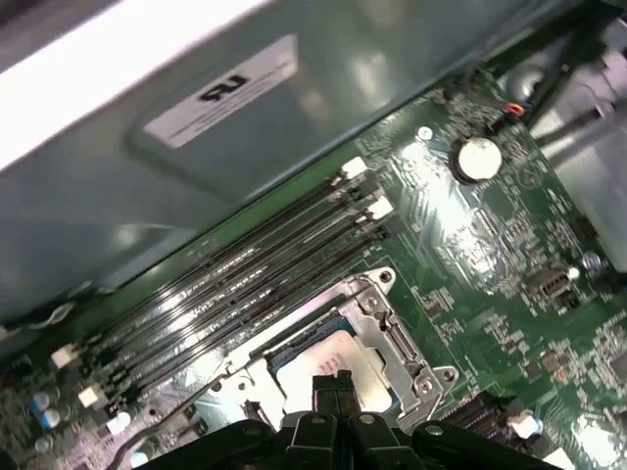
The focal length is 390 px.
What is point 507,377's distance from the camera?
0.605 ft

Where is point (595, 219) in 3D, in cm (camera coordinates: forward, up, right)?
(20.0, 1.0, 14.7)

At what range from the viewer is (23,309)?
13.5 cm

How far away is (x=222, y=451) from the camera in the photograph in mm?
89

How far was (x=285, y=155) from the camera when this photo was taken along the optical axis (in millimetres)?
147

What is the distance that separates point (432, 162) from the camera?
0.184m

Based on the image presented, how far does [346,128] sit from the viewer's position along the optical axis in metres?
0.168

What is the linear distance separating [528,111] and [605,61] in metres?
0.051

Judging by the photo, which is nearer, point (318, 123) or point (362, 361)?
point (318, 123)

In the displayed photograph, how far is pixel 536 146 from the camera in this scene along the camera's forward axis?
0.185 metres

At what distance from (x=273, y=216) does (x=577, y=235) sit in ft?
0.476

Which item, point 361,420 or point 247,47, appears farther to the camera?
point 361,420

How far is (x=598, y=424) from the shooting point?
0.185m

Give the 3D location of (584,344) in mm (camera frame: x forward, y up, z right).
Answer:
(185, -51, 132)

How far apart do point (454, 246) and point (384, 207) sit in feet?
0.145

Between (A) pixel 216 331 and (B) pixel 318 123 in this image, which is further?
(A) pixel 216 331

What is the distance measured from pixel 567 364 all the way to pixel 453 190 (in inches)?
3.97
